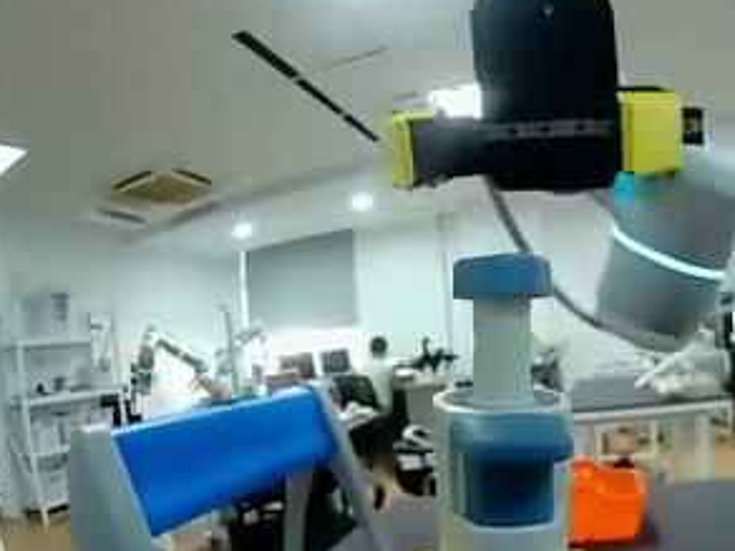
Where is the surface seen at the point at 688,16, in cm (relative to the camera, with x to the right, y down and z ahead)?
(157.1, -147.3, 223.9)

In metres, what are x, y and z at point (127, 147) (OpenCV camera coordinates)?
(-1.726, -0.935, 3.445)

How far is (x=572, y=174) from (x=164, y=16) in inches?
99.01

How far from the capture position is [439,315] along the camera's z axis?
573.5 centimetres

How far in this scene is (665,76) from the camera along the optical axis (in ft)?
9.68

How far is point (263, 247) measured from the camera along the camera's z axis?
21.912 ft

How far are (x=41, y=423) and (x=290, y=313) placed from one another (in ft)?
10.79

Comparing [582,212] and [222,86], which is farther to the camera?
[582,212]

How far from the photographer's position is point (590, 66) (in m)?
0.20

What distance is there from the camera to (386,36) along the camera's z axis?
2629 mm

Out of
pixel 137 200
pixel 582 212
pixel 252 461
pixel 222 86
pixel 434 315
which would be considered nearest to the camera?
pixel 252 461

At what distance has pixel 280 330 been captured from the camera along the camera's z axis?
6410 mm

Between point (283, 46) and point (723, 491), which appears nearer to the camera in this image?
point (723, 491)

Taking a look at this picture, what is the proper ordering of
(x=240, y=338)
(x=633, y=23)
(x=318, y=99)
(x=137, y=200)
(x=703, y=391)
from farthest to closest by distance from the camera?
1. (x=137, y=200)
2. (x=240, y=338)
3. (x=318, y=99)
4. (x=633, y=23)
5. (x=703, y=391)

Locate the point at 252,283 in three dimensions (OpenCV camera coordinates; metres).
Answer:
(-1.450, 0.065, 6.659)

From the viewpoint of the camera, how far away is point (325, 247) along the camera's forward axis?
6335 millimetres

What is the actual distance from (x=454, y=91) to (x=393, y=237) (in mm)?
2924

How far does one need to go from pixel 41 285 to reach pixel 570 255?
5.22 meters

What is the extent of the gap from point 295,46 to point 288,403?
2.56 meters

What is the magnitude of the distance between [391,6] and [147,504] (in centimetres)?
253.3

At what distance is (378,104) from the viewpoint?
3440 millimetres

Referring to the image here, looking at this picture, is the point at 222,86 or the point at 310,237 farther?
the point at 310,237

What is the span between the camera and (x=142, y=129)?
128.04 inches
